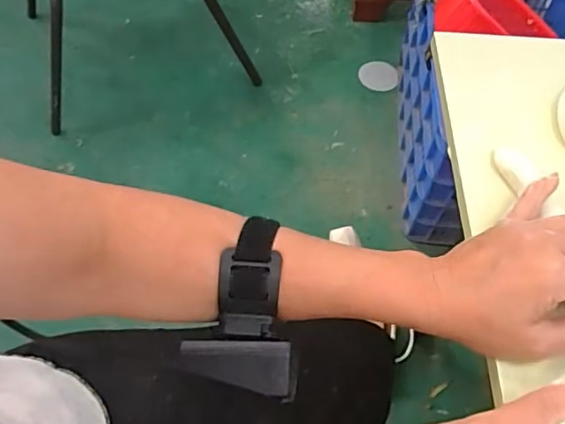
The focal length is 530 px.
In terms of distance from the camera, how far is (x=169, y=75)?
1.391 m

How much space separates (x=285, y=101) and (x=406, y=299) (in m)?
1.055

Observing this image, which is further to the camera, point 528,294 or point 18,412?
point 18,412

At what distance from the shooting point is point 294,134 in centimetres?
124.7

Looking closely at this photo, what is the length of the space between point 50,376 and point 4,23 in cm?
137.6

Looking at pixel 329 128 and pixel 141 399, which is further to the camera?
pixel 329 128

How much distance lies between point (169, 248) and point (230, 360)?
2.92 inches

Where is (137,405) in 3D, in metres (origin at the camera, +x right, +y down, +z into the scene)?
(-0.113, 0.150, 0.453)

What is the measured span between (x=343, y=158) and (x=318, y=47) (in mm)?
365

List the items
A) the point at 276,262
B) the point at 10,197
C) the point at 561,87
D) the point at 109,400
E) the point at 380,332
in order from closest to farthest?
the point at 10,197 < the point at 276,262 < the point at 561,87 < the point at 109,400 < the point at 380,332

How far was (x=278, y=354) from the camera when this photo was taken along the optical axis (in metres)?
0.321

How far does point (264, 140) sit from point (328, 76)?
0.279m

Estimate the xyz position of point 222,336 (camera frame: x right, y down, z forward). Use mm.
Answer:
(-35, 72, 331)

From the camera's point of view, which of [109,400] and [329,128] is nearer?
[109,400]

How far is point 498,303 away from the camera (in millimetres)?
296

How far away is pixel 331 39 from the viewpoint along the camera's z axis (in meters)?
1.442

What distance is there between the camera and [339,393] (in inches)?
20.77

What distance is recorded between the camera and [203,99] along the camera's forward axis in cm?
135.5

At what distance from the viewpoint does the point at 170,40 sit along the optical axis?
1448 mm

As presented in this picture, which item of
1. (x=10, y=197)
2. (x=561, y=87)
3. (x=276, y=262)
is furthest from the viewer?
(x=561, y=87)

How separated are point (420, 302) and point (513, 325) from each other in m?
0.051

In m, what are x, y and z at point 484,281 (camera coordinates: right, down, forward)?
(0.115, 0.038, 0.301)

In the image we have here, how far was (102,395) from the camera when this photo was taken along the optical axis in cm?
45.4
